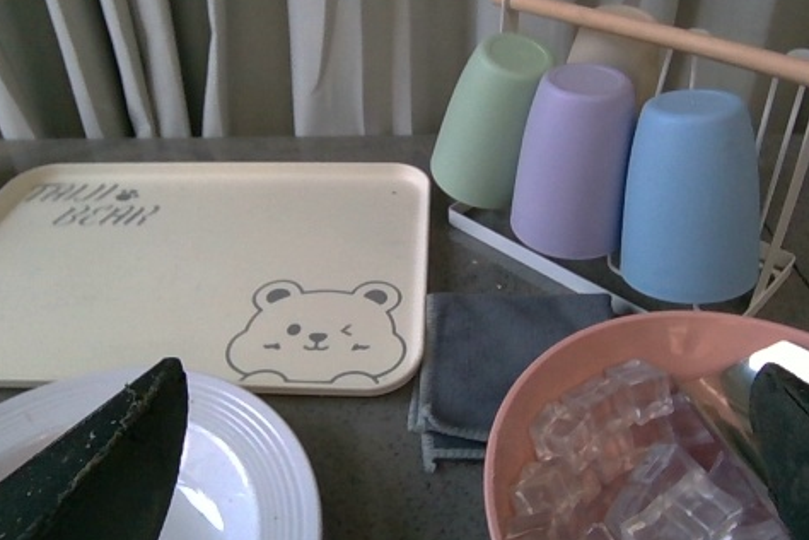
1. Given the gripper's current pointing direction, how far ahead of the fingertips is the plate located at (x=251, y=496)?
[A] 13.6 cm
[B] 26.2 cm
[A] 13.6 cm
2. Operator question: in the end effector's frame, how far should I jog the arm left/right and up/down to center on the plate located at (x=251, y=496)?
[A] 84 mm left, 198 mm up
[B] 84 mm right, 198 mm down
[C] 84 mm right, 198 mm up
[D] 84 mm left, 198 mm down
[D] 84 mm left, 198 mm down
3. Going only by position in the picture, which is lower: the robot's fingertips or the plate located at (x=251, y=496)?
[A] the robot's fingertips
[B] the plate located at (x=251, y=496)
[B] the plate located at (x=251, y=496)
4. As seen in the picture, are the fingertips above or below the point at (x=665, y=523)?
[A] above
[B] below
[A] above
